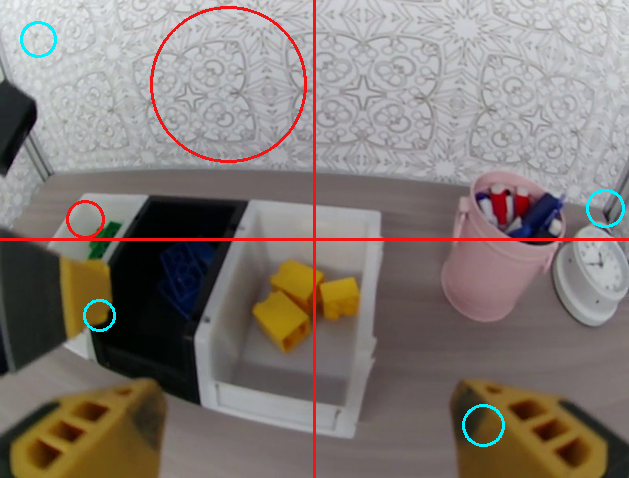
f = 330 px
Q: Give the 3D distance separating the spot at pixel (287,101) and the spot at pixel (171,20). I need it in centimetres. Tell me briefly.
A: Looks like 20.5 centimeters.
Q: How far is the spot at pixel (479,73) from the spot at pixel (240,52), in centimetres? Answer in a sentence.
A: I'd say 29.9 centimeters.
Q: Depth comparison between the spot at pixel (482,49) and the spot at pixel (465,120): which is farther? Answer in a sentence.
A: The spot at pixel (465,120) is farther.
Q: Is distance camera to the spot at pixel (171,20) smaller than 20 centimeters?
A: no
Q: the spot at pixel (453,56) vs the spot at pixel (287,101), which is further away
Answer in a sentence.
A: The spot at pixel (287,101) is further away.
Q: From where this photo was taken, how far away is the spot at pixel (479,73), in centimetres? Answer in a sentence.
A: The depth is 31.9 centimeters.
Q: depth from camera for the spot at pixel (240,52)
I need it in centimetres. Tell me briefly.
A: Around 35.9 centimeters.
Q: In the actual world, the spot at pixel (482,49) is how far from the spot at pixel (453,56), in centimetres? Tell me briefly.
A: Straight line: 4.0 centimeters.
